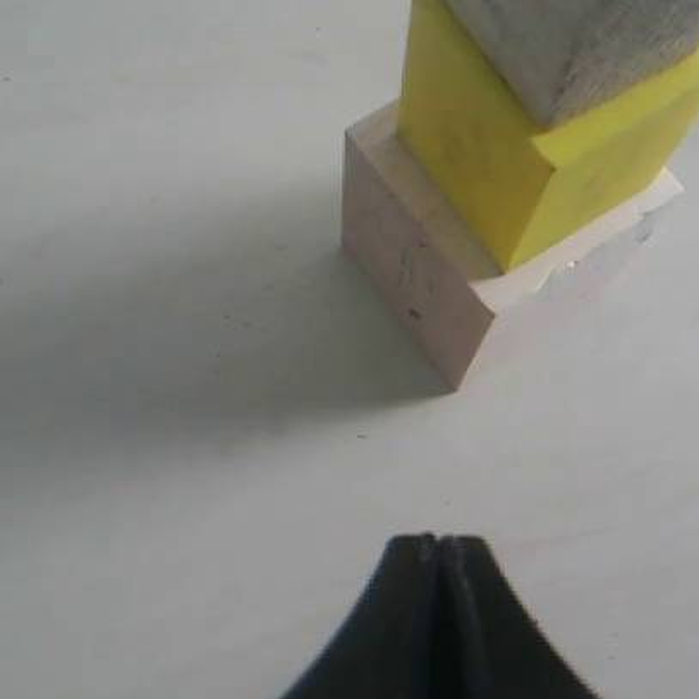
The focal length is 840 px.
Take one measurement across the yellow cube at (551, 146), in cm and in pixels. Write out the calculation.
Physical span ≈ 8.0 cm
Edge pixels: (399, 125), (665, 162)
Span in the image = √((665 - 399)² + (162 - 125)²) = 269 px
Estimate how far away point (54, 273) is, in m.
0.321
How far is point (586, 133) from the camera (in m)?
0.205
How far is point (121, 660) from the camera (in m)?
0.280
